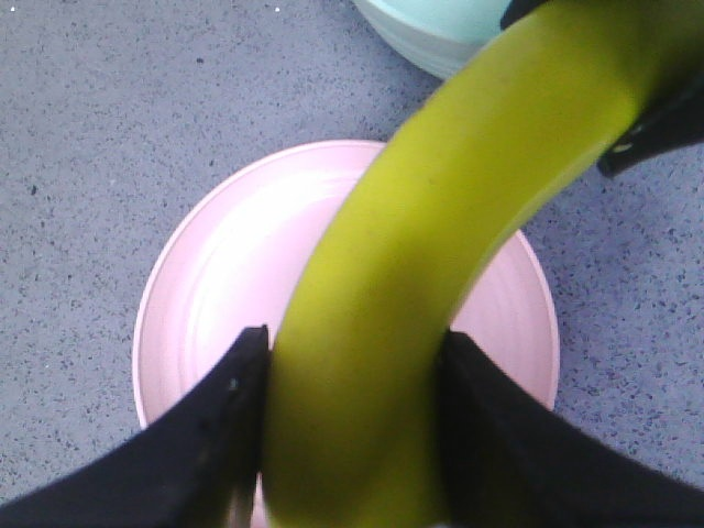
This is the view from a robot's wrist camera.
The left-right offset of the plate at x=226, y=272 with respect to the end effector is 6 cm left.
Measured from the fingertips in the gripper frame, the bowl at x=438, y=33 lies 3 cm right, 7 cm up and 12 cm forward.
The lateral correction needed for the banana at x=514, y=127 is to the right.
Ignoring sideways offset, the plate at x=226, y=272 is ahead of the fingertips along the gripper's pointing direction by 17 cm.
From the wrist cam's viewpoint, getting the tool on the banana at x=514, y=127 means going up.
